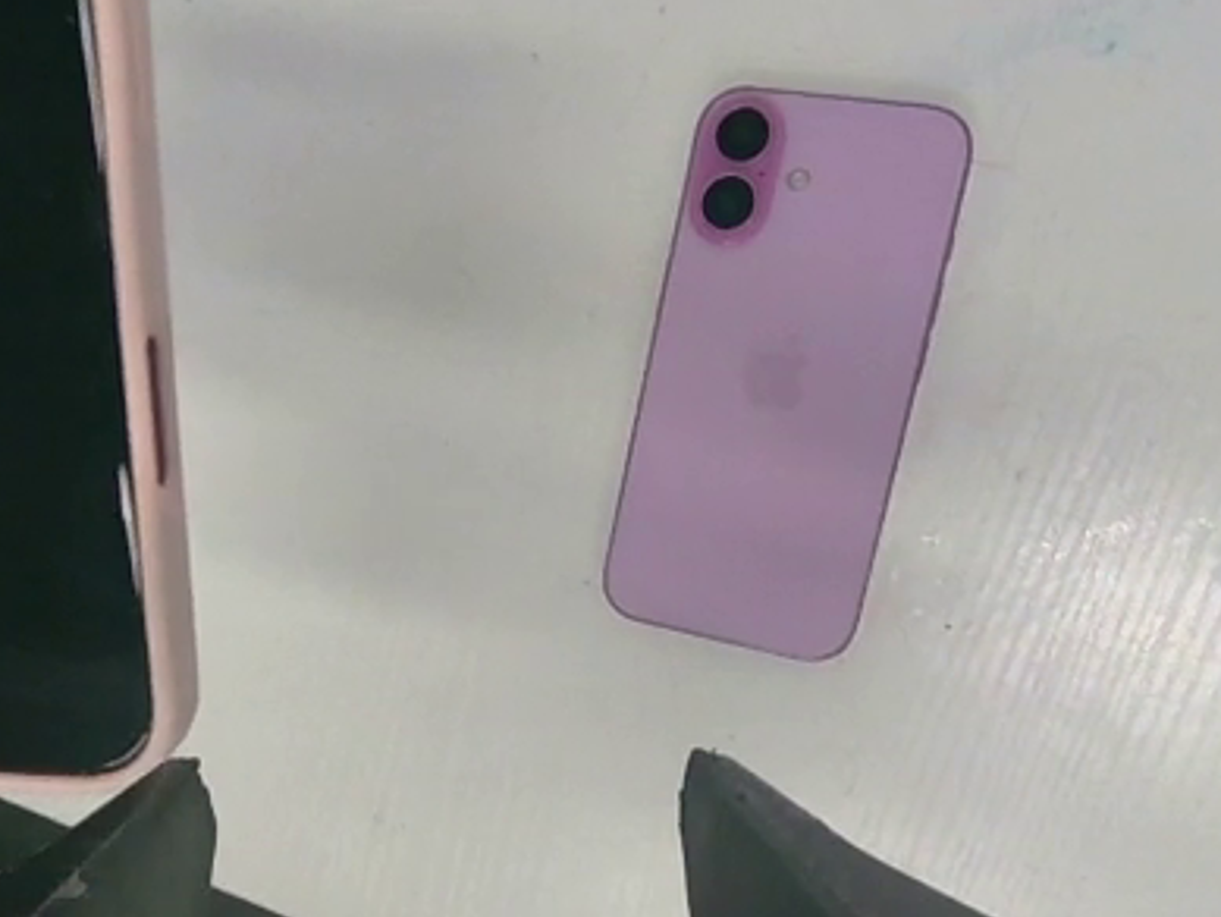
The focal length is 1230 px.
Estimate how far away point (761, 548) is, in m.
0.34
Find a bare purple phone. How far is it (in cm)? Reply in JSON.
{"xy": [798, 309], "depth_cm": 32.5}
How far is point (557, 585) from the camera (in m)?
0.36
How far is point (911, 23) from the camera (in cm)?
31.3
